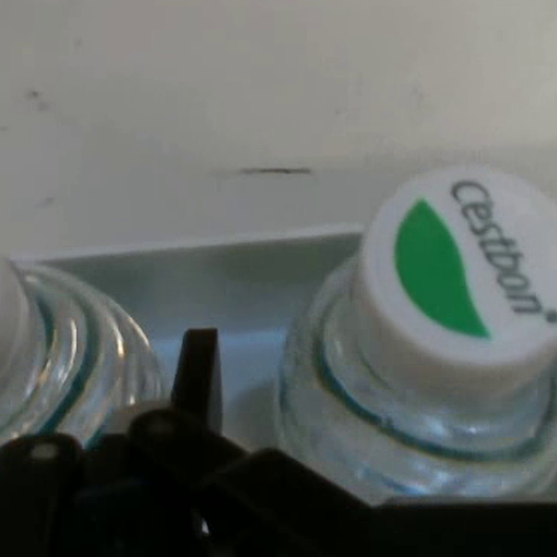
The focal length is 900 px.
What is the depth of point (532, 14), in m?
0.38
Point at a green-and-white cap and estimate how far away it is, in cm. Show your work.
Position in the image: (467, 294)
Endpoints: (469, 166), (469, 396)
Span in pixels = 396 − 166 = 230 px
Real span ≈ 3.4 cm
Depth = focal length × real span / span in pixels = 900 × 3.4 / 230 = 13.3 cm
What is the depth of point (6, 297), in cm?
13.6
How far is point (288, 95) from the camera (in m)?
0.37
